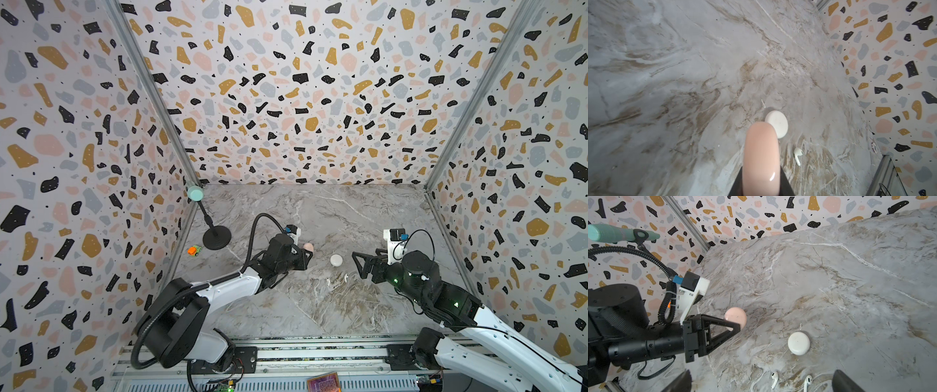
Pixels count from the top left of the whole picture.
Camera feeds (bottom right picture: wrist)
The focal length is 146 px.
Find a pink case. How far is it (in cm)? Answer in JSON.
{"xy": [735, 317], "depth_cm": 31.4}
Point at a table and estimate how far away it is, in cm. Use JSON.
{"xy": [872, 301], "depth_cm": 33.5}
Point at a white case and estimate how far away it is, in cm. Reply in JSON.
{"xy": [799, 343], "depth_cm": 32.9}
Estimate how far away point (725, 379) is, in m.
0.375
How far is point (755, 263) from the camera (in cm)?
60.2
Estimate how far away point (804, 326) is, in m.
0.369
